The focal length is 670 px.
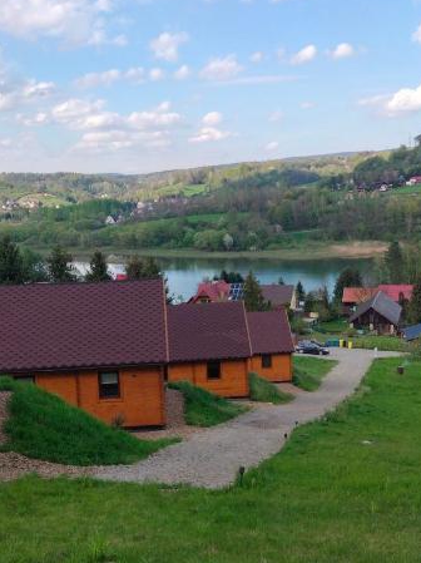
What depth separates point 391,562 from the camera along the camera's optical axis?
8.73 meters

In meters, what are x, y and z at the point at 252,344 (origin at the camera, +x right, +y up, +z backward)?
(2.25, -3.43, -36.47)

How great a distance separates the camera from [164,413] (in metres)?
23.2

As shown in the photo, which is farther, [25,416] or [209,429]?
[209,429]

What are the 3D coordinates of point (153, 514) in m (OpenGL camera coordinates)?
(-0.95, -3.87, -10.97)

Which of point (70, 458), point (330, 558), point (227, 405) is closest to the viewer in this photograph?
point (330, 558)

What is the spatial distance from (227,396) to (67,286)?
9.78 metres

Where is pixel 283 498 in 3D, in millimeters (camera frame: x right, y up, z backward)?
(1380, -4104, -12624)

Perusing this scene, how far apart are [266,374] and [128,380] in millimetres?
14611

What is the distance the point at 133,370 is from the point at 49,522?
12850 mm

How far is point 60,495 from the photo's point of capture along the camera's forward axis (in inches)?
479

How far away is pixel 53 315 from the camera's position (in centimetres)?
2448

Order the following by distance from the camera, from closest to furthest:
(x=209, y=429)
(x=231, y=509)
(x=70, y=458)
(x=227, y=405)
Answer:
(x=231, y=509)
(x=70, y=458)
(x=209, y=429)
(x=227, y=405)

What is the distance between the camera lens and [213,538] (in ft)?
31.7

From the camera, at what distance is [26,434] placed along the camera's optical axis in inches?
606

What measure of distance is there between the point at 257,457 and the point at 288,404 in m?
13.4

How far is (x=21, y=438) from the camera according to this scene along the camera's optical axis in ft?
50.0

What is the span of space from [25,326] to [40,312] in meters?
0.77

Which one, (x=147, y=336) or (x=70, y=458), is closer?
(x=70, y=458)

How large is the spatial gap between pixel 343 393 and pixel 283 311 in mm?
6203

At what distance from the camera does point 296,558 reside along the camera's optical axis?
8.77 m

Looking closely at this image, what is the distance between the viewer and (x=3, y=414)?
16.2 meters
